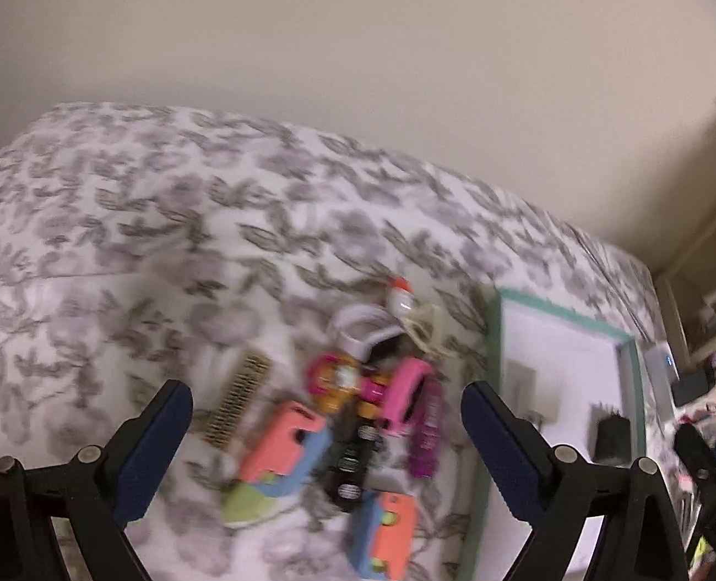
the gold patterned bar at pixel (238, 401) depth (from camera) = 22.6 cm.
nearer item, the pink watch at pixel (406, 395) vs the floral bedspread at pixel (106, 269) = The pink watch.
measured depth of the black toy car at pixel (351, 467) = 20.4 cm.
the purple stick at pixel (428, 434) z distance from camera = 24.5 cm.
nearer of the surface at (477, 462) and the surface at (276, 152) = The surface at (477, 462).
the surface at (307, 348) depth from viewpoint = 27.5 cm.
